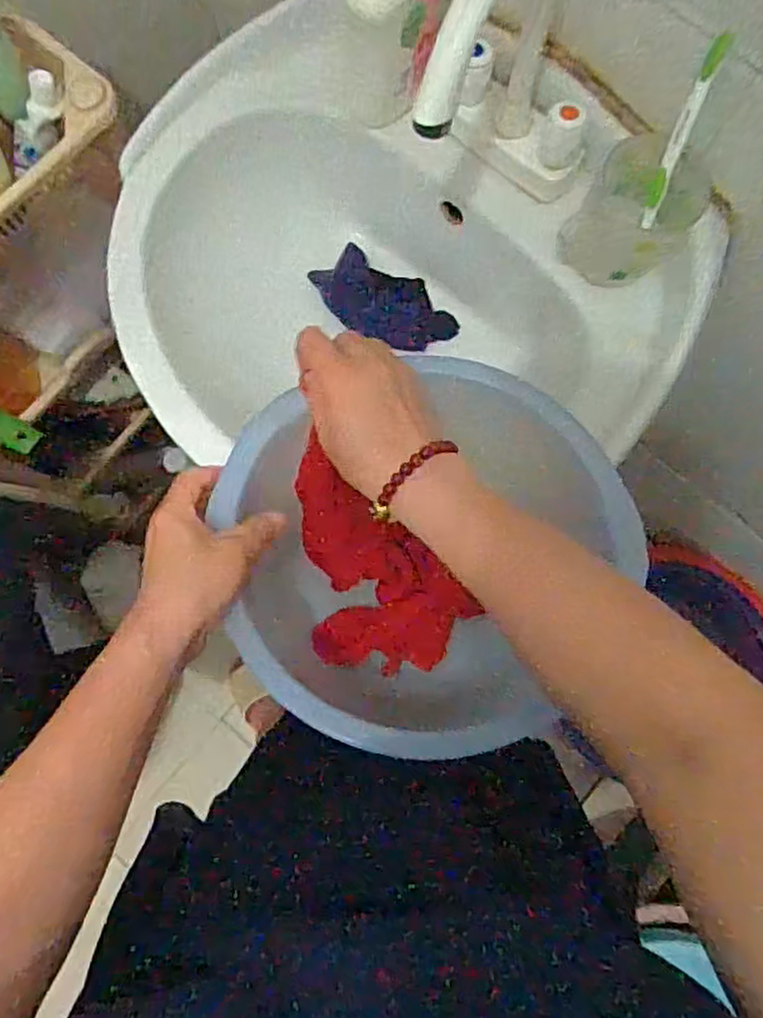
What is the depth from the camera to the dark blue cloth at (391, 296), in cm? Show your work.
Opposite edges: (316, 269), (449, 340)
Real size across the line of sight ≈ 16.7 cm
Size in the image = √((449 - 316)² + (340 - 269)²) = 151 px
Focal length ≈ 690 px
Distance = focal length × real size / size in the image = 690 × 16.7 / 151 = 76.3 cm
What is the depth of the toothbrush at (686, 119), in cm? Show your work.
Opposite edges: (725, 33), (642, 228)
Real size across the line of sight ≈ 16.0 cm
Size in the image = √((725 - 642)² + (228 - 33)²) = 212 px
Distance = focal length × real size / size in the image = 690 × 16.0 / 212 = 52.1 cm
